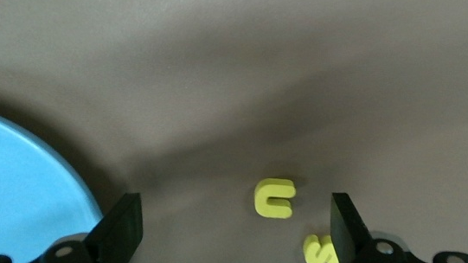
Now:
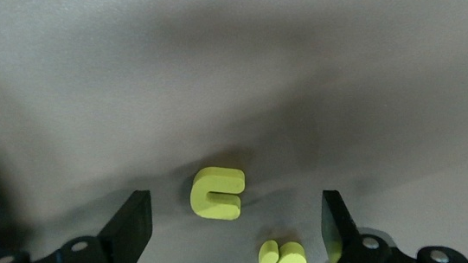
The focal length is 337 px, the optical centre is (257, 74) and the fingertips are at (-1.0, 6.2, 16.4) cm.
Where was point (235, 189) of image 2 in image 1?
[288, 195]
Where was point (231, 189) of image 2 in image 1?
[285, 194]
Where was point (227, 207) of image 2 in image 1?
[281, 208]
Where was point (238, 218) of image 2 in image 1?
[290, 217]
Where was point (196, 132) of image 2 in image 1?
[252, 149]
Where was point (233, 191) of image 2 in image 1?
[286, 196]
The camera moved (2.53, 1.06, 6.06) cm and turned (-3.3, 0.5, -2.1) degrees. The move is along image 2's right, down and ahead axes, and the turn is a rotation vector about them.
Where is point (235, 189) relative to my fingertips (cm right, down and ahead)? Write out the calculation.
Same point in image 1: (288, 195)
Lens distortion: small
With the camera's turn undone = (288, 195) rotated by (3.3, -0.5, 2.1) degrees = (280, 174)
Parallax in x = 280 - 235 = 45 px
Pixels from centre = 280 - 257 = 23 px
Depth = (focal length * move right - pixels from centre * move ahead) / parallax = (337 * 2.53 - 23 * 6.06) / 45 = (852.61 - 139.38) / 45 = 713.23 / 45 = 15.8 cm
Right of the camera = (x - centre x) * depth / focal length = (235 - 257) * 15.8 / 337 = -1.0 cm
Down from the camera = (y - centre y) * depth / focal length = (189 - 74) * 15.8 / 337 = 5.4 cm
Offset = (right, down, depth) - fingertips = (-1.0, 5.4, 15.8) - (-1.0, 6.2, 16.4) = (0.0, -0.8, -0.6) cm
Between the fingers? yes
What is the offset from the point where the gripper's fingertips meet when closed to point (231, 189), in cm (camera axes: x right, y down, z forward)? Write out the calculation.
Same point in image 1: (285, 194)
Lens distortion: small
With the camera's turn undone = (285, 194) rotated by (3.3, -0.5, 2.1) degrees = (278, 173)
Parallax in x = 278 - 231 = 47 px
Pixels from centre = 278 - 257 = 21 px
Depth = (focal length * move right - pixels from centre * move ahead) / parallax = (337 * 2.53 - 21 * 6.06) / 47 = (852.61 - 127.26) / 47 = 725.35 / 47 = 15.4 cm
Right of the camera = (x - centre x) * depth / focal length = (231 - 257) * 15.4 / 337 = -1.2 cm
Down from the camera = (y - centre y) * depth / focal length = (189 - 74) * 15.4 / 337 = 5.3 cm
Offset = (right, down, depth) - fingertips = (-1.2, 5.3, 15.4) - (-1.0, 6.2, 16.4) = (-0.2, -0.9, -1.0) cm
Between the fingers? maybe
